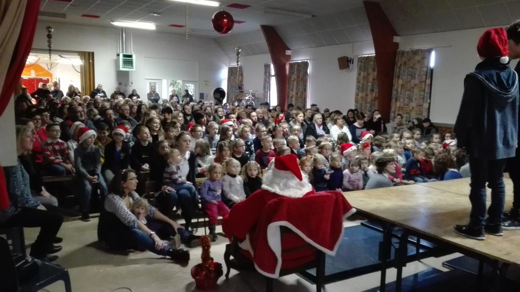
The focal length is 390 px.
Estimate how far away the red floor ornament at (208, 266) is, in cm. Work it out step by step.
Endpoints: (210, 239), (195, 287)
Real span ≈ 36.8 cm
Apparent span = √((210 - 195)² + (287 - 239)²) = 50 px
Distance from the camera = focal length · real span / apparent span = 390 · 36.8 / 50 = 287.0 cm
